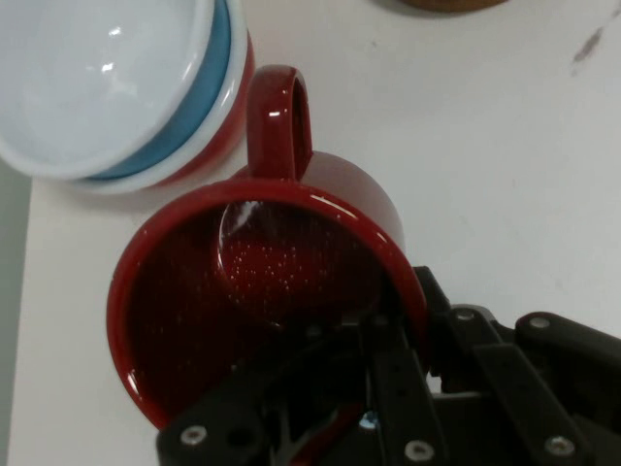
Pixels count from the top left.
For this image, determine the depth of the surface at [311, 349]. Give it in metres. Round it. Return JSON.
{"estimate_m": 0.14}
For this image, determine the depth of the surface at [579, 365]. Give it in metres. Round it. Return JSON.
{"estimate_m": 0.13}
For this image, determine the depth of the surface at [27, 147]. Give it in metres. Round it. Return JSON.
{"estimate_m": 0.30}
